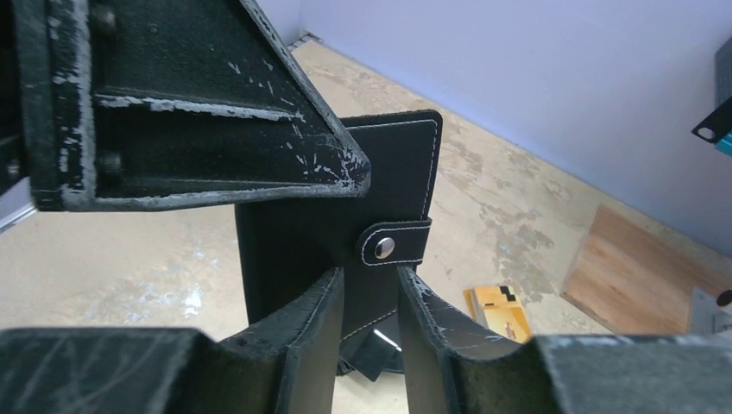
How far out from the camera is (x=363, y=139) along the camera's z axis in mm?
127

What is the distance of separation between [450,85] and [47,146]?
73.3 cm

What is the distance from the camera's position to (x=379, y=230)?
14.2cm

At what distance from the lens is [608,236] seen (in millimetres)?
604

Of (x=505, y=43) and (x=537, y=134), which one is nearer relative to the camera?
(x=505, y=43)

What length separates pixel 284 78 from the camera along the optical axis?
0.103 metres

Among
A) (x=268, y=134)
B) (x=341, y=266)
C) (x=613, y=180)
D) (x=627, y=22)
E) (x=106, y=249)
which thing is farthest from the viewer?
(x=613, y=180)

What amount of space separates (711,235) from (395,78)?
64.4 cm

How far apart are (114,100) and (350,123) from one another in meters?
0.067

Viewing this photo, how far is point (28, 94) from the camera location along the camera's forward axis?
0.067 meters

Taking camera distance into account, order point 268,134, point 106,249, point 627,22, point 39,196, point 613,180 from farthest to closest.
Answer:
point 613,180
point 627,22
point 106,249
point 268,134
point 39,196

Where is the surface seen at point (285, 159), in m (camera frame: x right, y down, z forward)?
(-0.026, -0.015, 0.110)

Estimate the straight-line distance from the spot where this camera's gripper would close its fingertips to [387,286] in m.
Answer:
0.017

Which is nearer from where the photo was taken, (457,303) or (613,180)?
(457,303)

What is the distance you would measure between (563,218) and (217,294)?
21.41 inches

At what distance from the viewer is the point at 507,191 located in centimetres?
63.8

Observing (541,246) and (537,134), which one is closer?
(541,246)

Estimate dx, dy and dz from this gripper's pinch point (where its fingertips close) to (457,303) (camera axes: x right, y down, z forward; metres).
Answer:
(0.113, 0.094, 0.348)

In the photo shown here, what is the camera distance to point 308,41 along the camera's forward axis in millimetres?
791

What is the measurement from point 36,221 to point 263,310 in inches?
19.23

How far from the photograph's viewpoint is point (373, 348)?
16.07 inches

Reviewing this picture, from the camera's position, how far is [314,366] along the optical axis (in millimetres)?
76

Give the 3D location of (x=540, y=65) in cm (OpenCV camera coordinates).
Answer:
(28.0, -24.6, 62.1)

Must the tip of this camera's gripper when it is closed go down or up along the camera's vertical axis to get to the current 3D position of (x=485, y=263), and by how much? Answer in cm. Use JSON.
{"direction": "down", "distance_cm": 4.8}

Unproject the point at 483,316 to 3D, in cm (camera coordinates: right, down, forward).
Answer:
(13.8, 13.0, 46.4)

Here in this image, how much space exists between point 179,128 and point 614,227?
0.695 m

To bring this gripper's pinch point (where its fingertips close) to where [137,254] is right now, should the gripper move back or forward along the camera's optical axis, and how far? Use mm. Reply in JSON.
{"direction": "forward", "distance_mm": 302}
